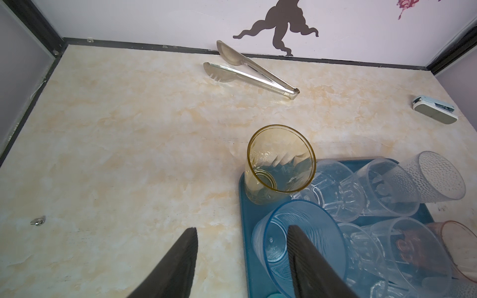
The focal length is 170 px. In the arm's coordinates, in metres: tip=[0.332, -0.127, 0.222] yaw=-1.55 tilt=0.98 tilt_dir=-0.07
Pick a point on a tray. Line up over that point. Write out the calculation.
Tray: at (262, 288)
Going straight down, the gripper lands at: (224, 240)
Error right in the picture: about 0.061 m
Error up in the picture: about -0.060 m
Picture right, in the arm's axes = (cos(yaw), sin(yaw)) = (cos(-1.55), sin(-1.55)) = (0.021, -1.000)
Picture up, in the arm's axes = (-sin(yaw), cos(yaw)) = (1.000, 0.021)
Move = error right * picture right + error up * picture up = 0.061 * (0.021, -1.000) + (-0.060) * (1.000, 0.021) = (-0.059, -0.062) m
New position = tip + move = (0.332, -0.127) + (-0.059, -0.062) = (0.273, -0.189) m
Distance to move = sqrt((-0.059)^2 + (-0.062)^2) = 0.086 m
Lined up to begin with (within 0.02 m)? 0.086 >= 0.02, so no
